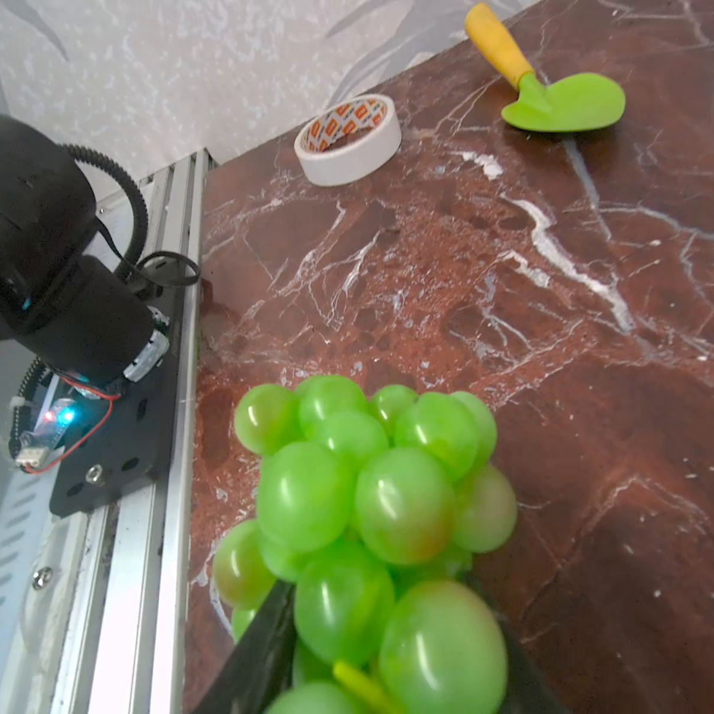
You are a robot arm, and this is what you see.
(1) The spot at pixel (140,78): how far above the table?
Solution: 0.082 m
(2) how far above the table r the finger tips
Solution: 0.068 m
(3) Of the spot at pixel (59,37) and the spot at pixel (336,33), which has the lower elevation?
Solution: the spot at pixel (336,33)
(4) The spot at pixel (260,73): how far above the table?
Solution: 0.038 m
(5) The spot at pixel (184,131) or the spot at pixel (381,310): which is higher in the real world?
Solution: the spot at pixel (184,131)
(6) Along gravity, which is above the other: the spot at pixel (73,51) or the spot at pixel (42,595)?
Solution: the spot at pixel (73,51)
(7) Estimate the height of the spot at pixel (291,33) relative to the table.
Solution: 0.057 m
